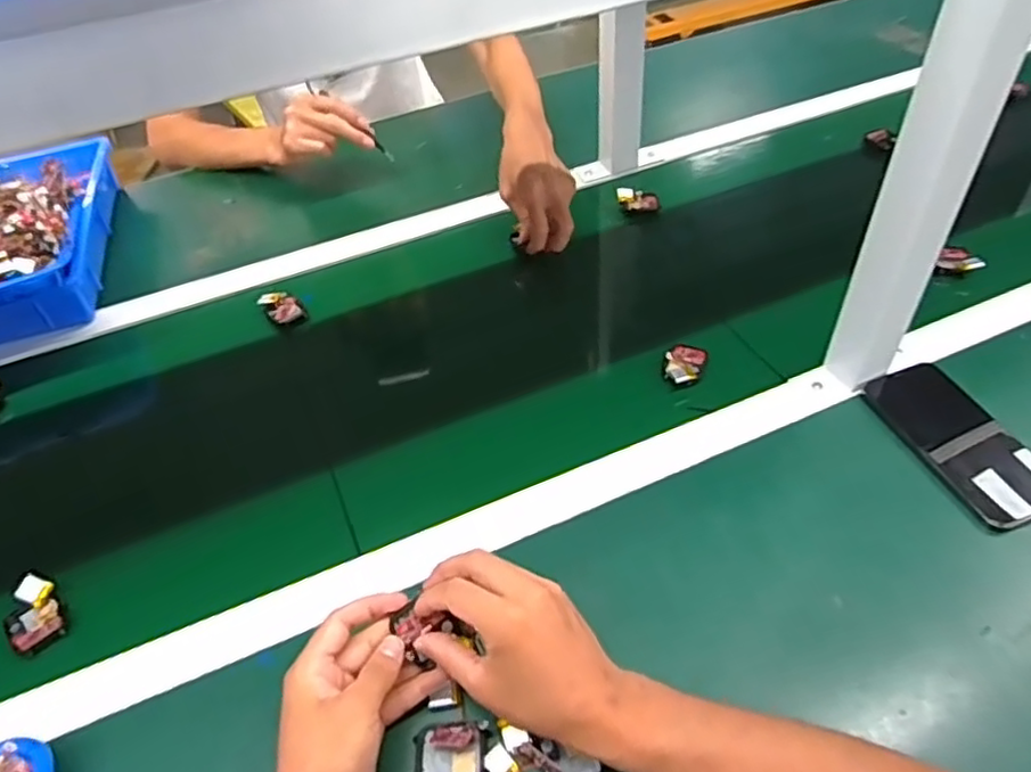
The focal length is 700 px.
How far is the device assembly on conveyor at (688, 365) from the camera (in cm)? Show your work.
Edges: (663, 361), (707, 361)
Actual size: about 4.3 cm
Apparent size = 707 - 663 = 44 px
Depth = focal length * actual size / apparent size = 700 * 4.3 / 44 = 68.4 cm
